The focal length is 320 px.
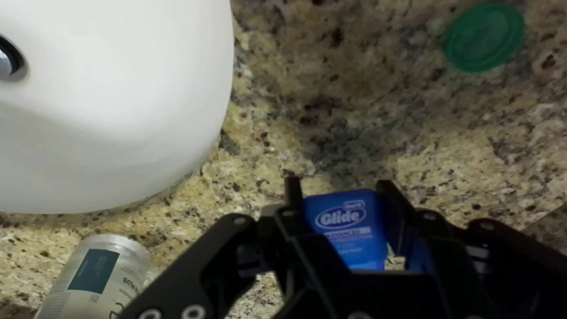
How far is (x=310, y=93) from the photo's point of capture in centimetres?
17.5

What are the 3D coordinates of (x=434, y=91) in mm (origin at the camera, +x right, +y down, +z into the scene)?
(78, -36, 168)

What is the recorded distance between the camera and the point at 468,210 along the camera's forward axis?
0.717 feet

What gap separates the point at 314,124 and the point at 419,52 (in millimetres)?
65

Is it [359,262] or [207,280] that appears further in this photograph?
[359,262]

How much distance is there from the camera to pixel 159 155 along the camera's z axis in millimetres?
214

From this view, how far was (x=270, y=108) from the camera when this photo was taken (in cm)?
18.2

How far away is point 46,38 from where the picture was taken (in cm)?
16.4

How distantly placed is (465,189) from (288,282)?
154 millimetres

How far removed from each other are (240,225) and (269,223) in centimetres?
1.5

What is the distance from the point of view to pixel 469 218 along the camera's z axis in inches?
8.75

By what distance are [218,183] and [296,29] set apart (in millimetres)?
113

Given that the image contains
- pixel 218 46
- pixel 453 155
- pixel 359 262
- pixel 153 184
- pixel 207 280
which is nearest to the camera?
pixel 207 280

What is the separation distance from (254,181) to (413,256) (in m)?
0.12

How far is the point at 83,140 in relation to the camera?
20.7 cm

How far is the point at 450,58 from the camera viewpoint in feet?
0.51

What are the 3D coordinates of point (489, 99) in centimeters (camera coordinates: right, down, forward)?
(10.6, -3.2, 16.8)

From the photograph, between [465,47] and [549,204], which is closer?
[465,47]

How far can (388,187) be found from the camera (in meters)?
0.15

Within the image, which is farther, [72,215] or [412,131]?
[72,215]

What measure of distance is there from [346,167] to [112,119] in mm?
146

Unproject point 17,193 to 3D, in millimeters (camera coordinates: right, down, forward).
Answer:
(-196, 24, 240)

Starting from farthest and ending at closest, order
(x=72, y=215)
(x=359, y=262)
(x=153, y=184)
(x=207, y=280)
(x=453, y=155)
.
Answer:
(x=72, y=215) > (x=153, y=184) > (x=453, y=155) > (x=359, y=262) > (x=207, y=280)
